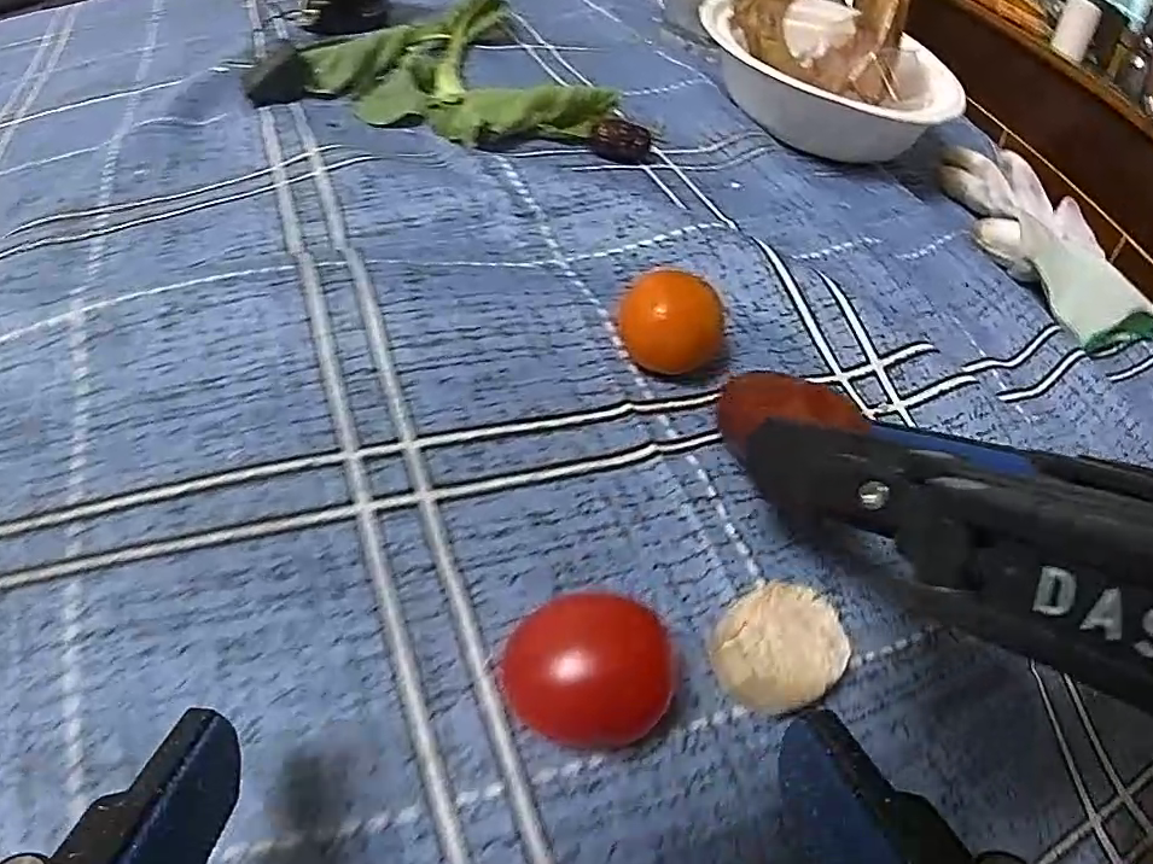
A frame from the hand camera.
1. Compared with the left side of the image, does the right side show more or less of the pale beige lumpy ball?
More.
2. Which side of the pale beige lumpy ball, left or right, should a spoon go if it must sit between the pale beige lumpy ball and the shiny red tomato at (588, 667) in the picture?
Left.
